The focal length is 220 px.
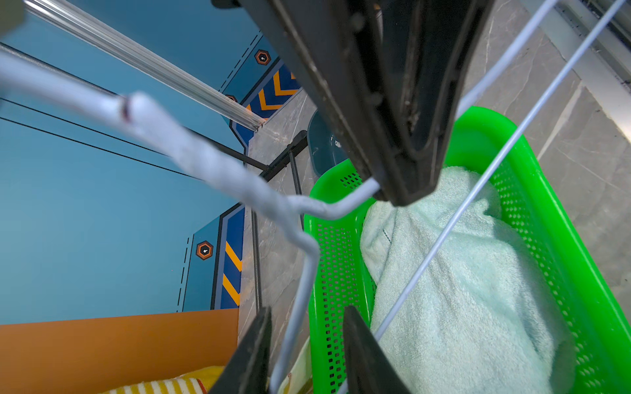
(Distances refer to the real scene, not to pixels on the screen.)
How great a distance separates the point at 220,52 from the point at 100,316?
64.5 cm

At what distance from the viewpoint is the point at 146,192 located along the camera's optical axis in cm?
53.6

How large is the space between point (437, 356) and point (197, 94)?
82.4cm

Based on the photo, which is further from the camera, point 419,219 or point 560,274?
point 419,219

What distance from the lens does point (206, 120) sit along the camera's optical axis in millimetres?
729

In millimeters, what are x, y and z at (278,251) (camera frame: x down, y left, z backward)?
(132, 75, -537)

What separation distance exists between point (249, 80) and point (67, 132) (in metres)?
0.457

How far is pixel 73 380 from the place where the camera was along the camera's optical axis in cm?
36.7

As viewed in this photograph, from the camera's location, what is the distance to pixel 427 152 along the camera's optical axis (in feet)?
0.201

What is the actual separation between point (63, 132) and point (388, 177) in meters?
0.684

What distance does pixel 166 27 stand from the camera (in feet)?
1.851

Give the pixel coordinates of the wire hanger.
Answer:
(204, 160)

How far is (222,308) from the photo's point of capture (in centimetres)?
57.0

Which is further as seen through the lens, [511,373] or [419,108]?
[511,373]

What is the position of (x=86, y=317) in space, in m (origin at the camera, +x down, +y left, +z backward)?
(0.211, 0.404, -0.400)

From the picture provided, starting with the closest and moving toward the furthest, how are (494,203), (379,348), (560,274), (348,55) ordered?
(348,55) < (379,348) < (560,274) < (494,203)

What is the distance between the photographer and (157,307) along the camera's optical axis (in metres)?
0.477

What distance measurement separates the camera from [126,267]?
0.463 meters
